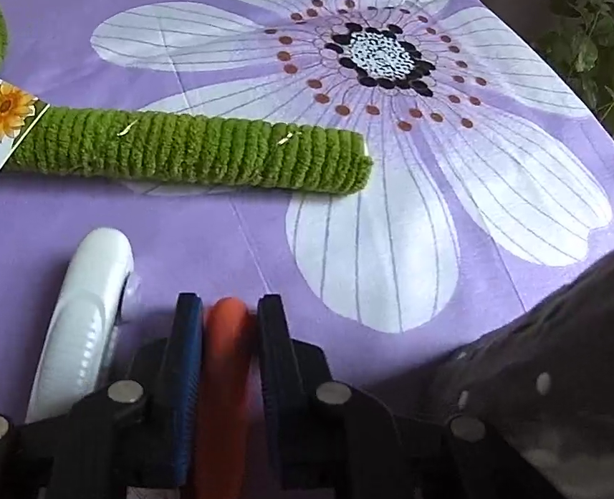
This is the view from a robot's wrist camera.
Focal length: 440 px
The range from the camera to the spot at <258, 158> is 5 inches.
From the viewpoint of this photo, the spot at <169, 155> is 5 inches away.
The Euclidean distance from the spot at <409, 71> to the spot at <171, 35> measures 4 inches.
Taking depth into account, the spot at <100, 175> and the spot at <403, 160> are 4 inches apart.
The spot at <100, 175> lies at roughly 5 inches from the camera.
